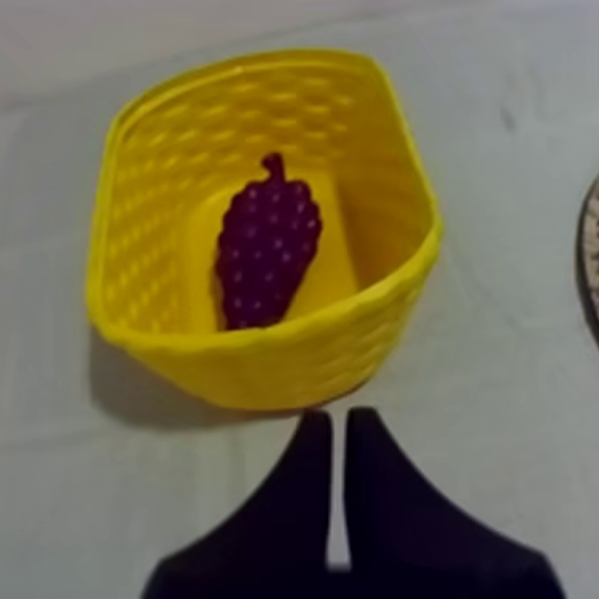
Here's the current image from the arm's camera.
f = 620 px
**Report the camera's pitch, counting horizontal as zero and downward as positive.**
56 deg

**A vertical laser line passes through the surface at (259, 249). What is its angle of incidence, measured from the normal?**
18 deg

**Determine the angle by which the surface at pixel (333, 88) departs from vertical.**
10 deg

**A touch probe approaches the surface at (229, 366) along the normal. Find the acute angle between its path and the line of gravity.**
85 deg

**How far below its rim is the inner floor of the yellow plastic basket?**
4.4 in

